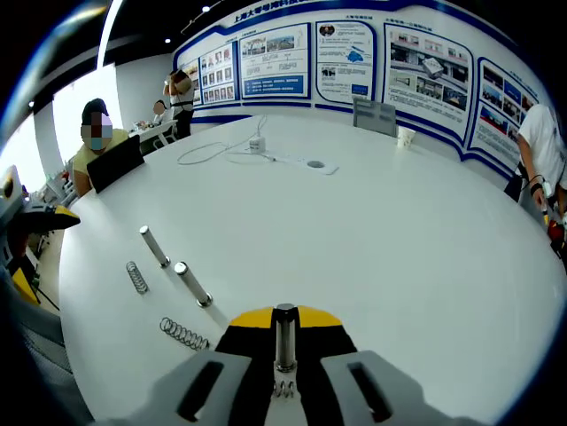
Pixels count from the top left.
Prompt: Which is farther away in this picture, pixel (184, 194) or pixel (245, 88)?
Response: pixel (245, 88)

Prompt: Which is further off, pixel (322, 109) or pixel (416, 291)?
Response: pixel (322, 109)

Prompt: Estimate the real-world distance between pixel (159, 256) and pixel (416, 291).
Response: roughly 29.9 centimetres

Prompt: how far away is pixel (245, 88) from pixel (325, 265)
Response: roughly 295.7 centimetres

